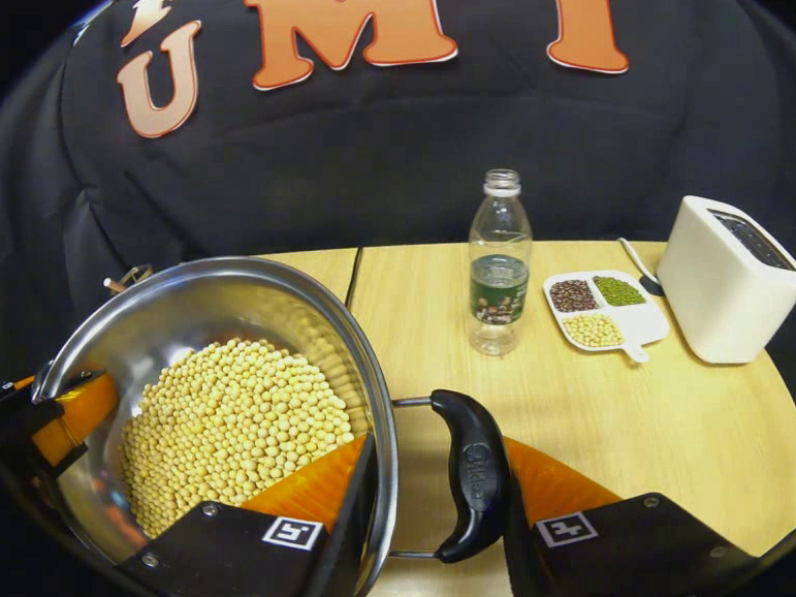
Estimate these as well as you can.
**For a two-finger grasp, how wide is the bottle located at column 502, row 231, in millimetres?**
55 millimetres

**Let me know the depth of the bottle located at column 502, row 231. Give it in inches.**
10.9 inches

